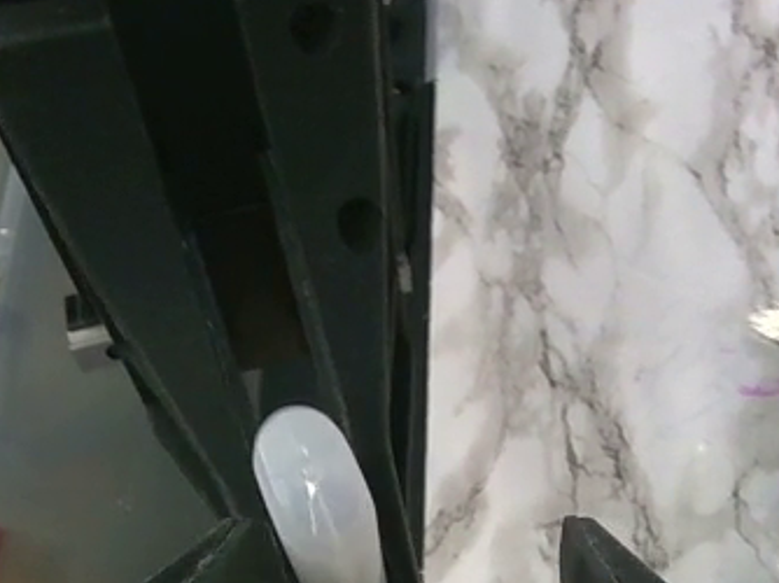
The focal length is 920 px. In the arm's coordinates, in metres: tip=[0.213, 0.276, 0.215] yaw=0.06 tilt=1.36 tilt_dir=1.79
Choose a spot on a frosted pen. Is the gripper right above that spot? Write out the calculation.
Frosted pen: at (309, 474)
Where the gripper would land: (409, 541)
Offset right in the image ≈ 0.005 m (as if seen from straight overhead; perspective puts the point's pixel left of the landing spot)
Offset up in the image ≈ 0.002 m
Image right, in the arm's axes = (cos(yaw), sin(yaw)) = (cos(0.06), sin(0.06)) = (0.998, 0.060)
Image up, in the arm's axes = (-sin(yaw), cos(yaw)) = (-0.060, 0.998)
Move = offset right × image right + offset up × image up = 0.005 × (0.998, 0.060) + 0.002 × (-0.060, 0.998) = (0.005, 0.002) m
Goal = tip + move = (0.213, 0.276) + (0.005, 0.002) = (0.218, 0.278) m
Length of the move = √(0.005² + 0.002²) = 0.005 m
Lined up (within 0.02 m)? 0.005 < 0.02, so yes
